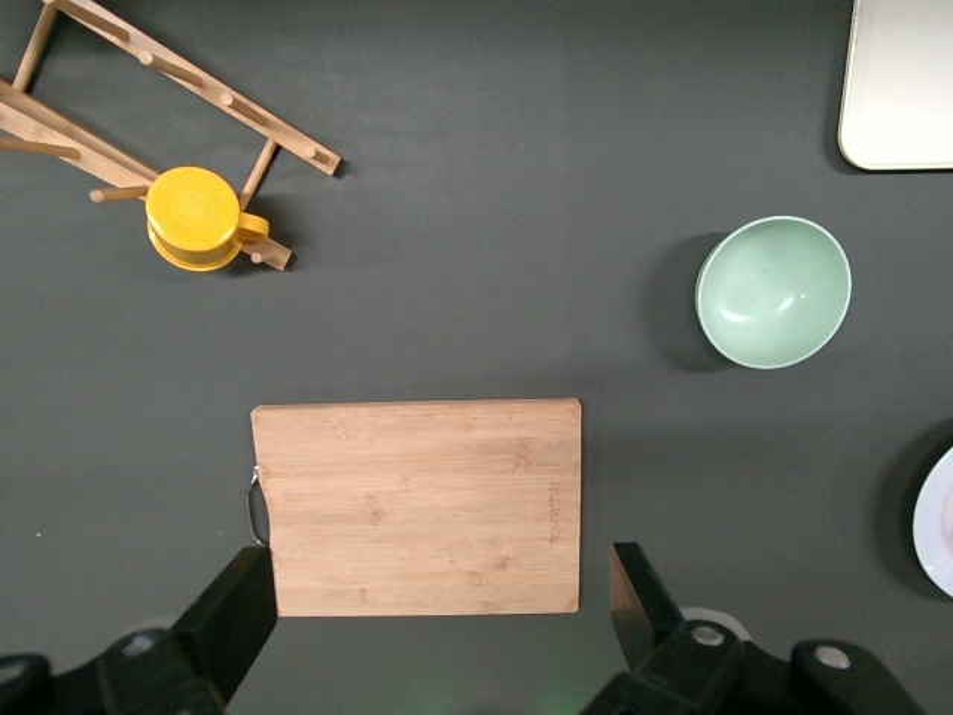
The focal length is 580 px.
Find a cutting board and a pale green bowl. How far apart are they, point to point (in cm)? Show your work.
Cutting board: pixel (411, 507), depth: about 59.6 cm
Pale green bowl: pixel (772, 291), depth: about 54.3 cm
Difference in the image plane: about 40.9 cm
Depth difference = 59.6 - 54.3 = 5.3 cm
Straight-line distance = sqrt(difference in the image plane^2 + depth difference^2) = sqrt(40.9^2 + 5.3^2) = 41.2 cm
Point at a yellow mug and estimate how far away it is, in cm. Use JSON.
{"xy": [197, 222], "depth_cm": 44.6}
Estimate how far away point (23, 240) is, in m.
0.55
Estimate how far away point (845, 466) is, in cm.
59.5
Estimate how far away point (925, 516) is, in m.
0.58
